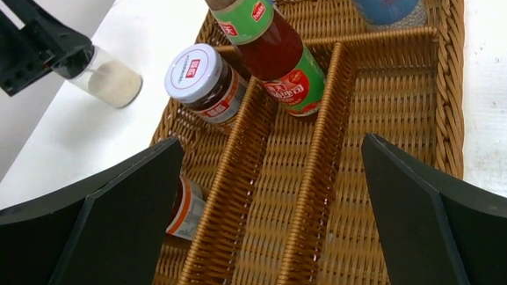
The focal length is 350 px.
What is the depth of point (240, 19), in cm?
24.6
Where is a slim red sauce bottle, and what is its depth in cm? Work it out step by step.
Position in the image: (274, 54)
Edges: (237, 49), (278, 13)
Size in pixels = sqrt((278 - 237)^2 + (49 - 13)^2) = 55 px
True size: about 4.2 cm
Distance = focal length * true size / size in pixels = 350 * 4.2 / 55 = 26.7 cm
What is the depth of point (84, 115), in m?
0.575
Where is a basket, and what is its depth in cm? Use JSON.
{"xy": [274, 223], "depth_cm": 31.6}
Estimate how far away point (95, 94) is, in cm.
50.2
